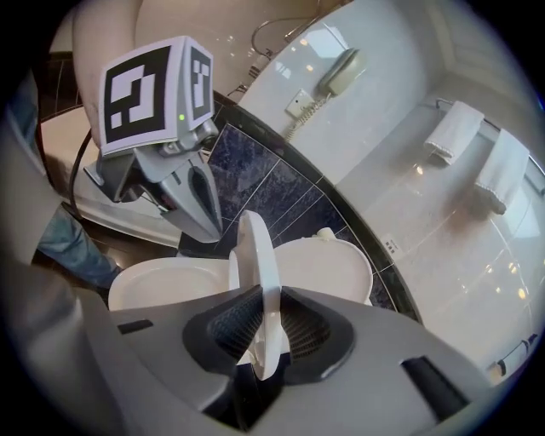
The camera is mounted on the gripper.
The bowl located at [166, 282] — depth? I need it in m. approximately 0.396 metres
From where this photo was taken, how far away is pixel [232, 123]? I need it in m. approximately 0.340 metres
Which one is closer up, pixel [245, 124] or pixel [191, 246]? pixel [245, 124]
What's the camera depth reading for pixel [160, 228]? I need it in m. approximately 0.634 metres
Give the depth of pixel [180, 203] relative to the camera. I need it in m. approximately 0.102 metres
